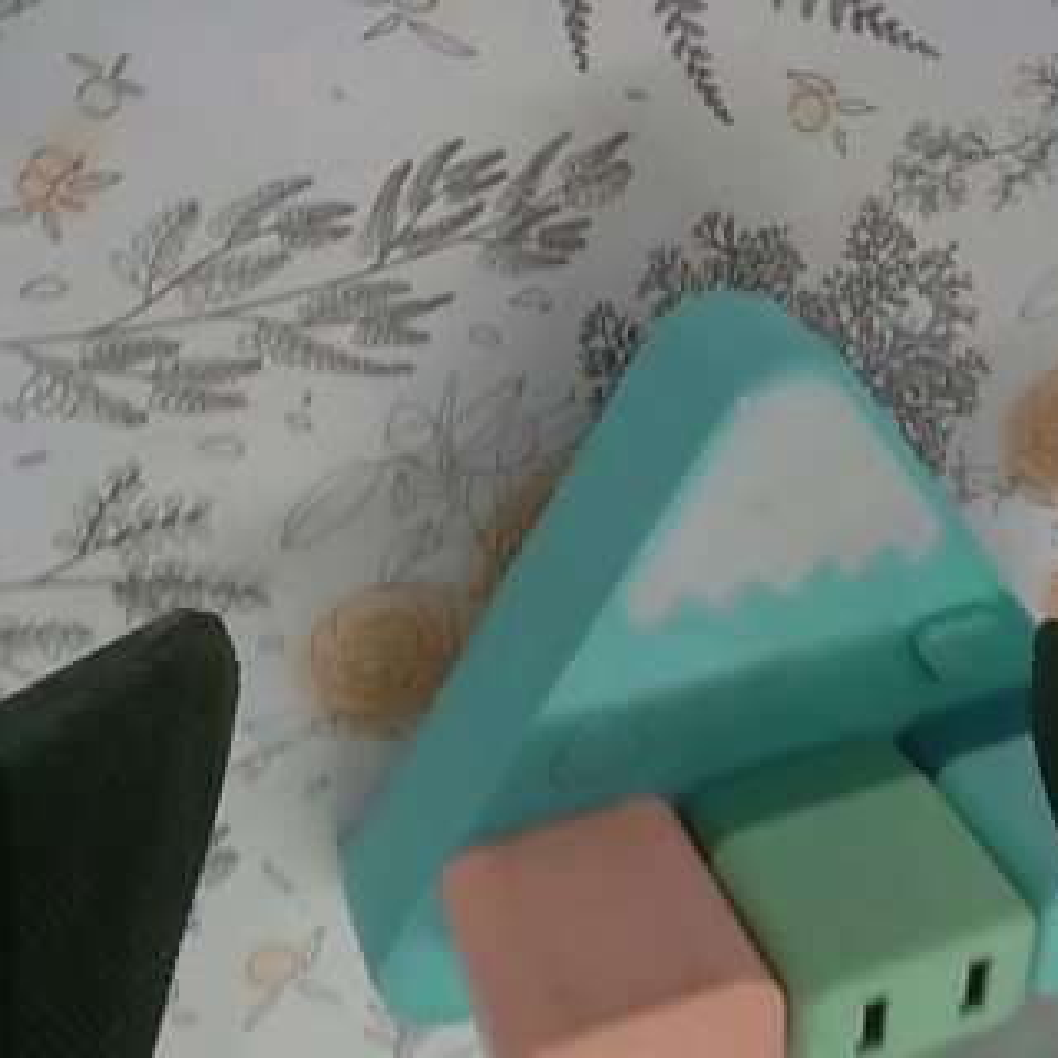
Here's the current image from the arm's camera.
I'm about to grab the teal plug near [887, 930]. How wide is it?
=> about 1.6 inches
